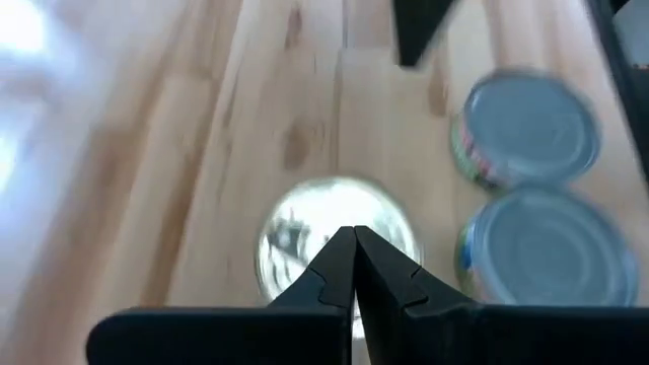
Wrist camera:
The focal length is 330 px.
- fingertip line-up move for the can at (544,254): Right: 4.1 in, down: 1.4 in.
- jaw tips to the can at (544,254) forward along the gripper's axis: 2.0 in.
